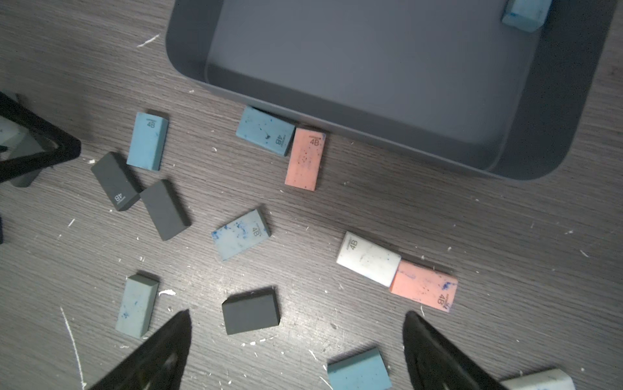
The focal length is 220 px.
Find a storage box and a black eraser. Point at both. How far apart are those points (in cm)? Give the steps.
Storage box: at (188, 44), depth ≈ 16.8 cm
Black eraser: at (250, 315), depth ≈ 17.8 cm
Gap in the image plane ≈ 20.5 cm
Depth gap = 17.8 - 16.8 = 1.0 cm
Straight-line distance = √(gap in the image plane² + depth gap²) = √(20.5² + 1.0²) = 20.5 cm
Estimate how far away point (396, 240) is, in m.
0.176
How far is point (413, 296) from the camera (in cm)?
16.6
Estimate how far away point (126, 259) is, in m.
0.203
